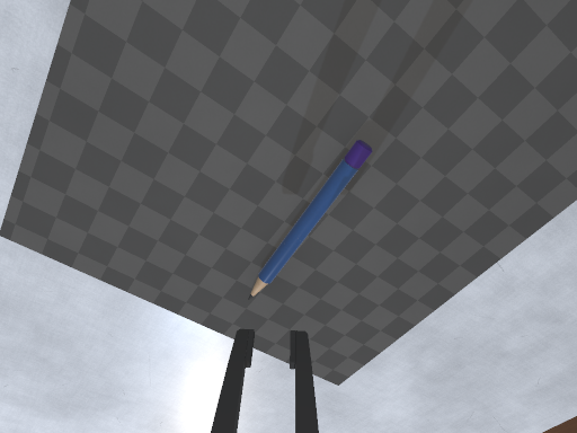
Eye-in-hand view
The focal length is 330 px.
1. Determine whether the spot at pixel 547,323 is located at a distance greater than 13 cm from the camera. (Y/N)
Y
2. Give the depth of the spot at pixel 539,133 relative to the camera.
15.0 cm
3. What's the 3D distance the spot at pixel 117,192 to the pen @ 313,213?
9.7 cm
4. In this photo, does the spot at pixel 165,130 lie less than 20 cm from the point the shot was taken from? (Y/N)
Y
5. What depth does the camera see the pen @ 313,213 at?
16.1 cm
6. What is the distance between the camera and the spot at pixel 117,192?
16.4 cm
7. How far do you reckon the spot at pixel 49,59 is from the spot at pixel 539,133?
21.3 cm
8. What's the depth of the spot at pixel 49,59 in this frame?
13.6 cm
